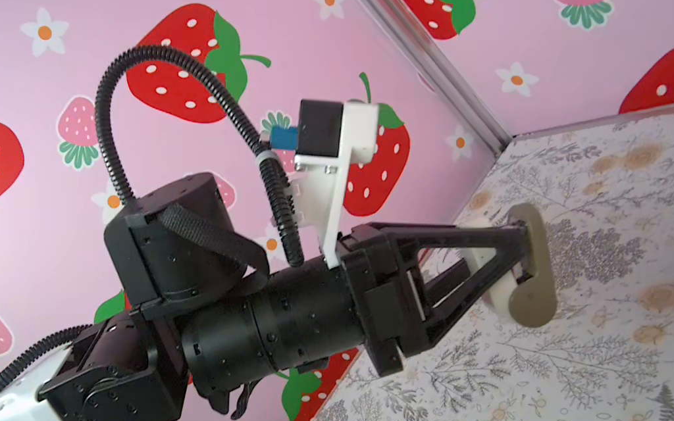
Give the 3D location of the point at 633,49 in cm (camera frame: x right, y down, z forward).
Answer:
(35.1, -18.3, 65.3)

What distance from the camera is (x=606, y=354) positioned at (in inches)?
18.67

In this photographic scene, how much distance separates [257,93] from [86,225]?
1.088 ft

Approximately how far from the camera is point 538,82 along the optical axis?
2.525 ft

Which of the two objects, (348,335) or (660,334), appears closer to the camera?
(348,335)

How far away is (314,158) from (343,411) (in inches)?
19.64

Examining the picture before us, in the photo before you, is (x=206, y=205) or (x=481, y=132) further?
(x=481, y=132)

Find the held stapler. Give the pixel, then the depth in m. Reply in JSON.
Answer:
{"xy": [533, 305], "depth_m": 0.287}

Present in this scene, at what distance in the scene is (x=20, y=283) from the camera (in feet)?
1.792

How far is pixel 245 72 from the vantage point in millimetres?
705

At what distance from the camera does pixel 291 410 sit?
2.400 ft

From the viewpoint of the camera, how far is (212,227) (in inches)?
9.37

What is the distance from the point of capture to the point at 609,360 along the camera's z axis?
18.41 inches

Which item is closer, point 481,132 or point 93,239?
point 93,239

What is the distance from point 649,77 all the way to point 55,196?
31.57 inches

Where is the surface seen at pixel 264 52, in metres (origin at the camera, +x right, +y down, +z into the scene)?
(-0.122, -0.239, 0.720)

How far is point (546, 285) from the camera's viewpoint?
28.7 centimetres

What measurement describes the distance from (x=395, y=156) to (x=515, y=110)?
0.664ft
